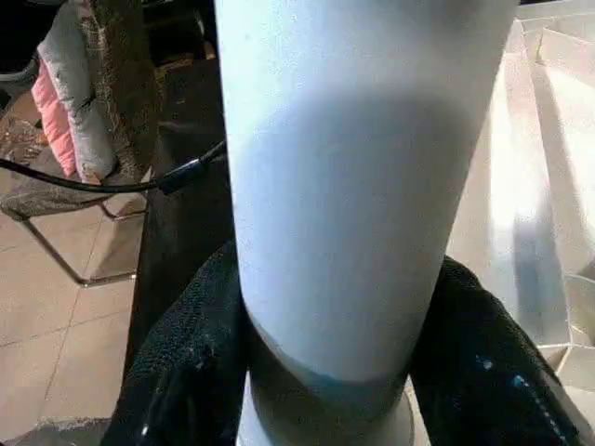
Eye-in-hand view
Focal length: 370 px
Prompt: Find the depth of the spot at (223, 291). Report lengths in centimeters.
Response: In this image, the depth of the spot at (223, 291) is roughly 8.1 cm.

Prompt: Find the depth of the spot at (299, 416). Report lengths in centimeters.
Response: In this image, the depth of the spot at (299, 416) is roughly 8.2 cm.

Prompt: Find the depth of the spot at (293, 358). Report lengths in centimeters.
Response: In this image, the depth of the spot at (293, 358) is roughly 7.4 cm.

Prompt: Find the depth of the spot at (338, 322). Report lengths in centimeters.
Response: In this image, the depth of the spot at (338, 322) is roughly 6.7 cm.

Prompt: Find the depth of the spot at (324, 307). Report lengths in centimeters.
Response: In this image, the depth of the spot at (324, 307) is roughly 6.6 cm.

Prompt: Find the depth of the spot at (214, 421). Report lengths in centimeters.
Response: In this image, the depth of the spot at (214, 421) is roughly 6.9 cm.

